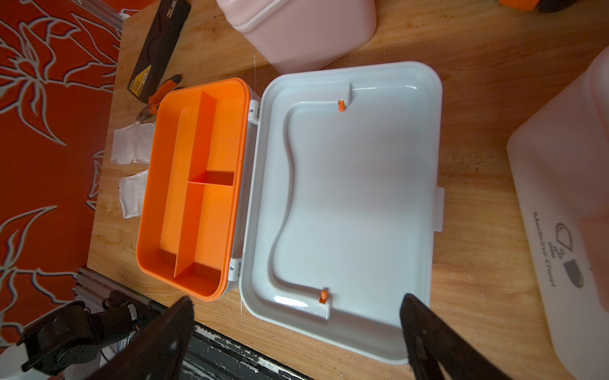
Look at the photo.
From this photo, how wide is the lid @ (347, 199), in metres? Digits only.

0.165

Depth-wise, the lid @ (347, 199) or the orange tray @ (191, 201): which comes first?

lid

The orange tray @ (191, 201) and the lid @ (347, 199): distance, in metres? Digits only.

0.183

